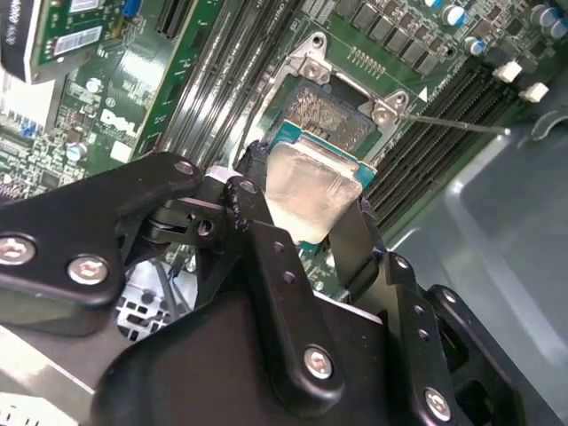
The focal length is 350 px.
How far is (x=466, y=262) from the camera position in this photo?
0.189 meters

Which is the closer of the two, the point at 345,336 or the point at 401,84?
the point at 345,336

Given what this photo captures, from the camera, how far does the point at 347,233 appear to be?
0.473 feet

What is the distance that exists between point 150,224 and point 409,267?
8.4cm

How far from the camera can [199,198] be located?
0.348 feet

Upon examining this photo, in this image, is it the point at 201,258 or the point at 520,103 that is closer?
the point at 201,258

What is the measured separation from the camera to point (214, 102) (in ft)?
0.643

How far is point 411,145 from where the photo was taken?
8.24 inches

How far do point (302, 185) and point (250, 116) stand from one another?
7.6 centimetres

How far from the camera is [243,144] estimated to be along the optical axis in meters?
0.210

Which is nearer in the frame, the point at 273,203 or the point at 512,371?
the point at 512,371

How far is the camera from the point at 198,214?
4.09 inches

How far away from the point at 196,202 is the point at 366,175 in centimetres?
7.5

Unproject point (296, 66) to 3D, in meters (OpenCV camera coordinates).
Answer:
(0.008, -0.076, 0.185)

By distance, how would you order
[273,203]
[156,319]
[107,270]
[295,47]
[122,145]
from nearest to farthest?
1. [107,270]
2. [273,203]
3. [295,47]
4. [122,145]
5. [156,319]

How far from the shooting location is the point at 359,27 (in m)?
0.172

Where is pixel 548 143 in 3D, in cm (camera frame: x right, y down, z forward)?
(13.8, -3.5, 18.0)

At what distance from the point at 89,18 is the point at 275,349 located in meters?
0.146

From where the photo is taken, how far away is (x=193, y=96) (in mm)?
193

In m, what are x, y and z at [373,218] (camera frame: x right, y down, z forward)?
(0.037, 0.003, 0.143)

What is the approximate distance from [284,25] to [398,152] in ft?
0.317

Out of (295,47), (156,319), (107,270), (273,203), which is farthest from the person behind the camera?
(156,319)

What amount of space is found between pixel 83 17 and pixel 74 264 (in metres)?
0.118
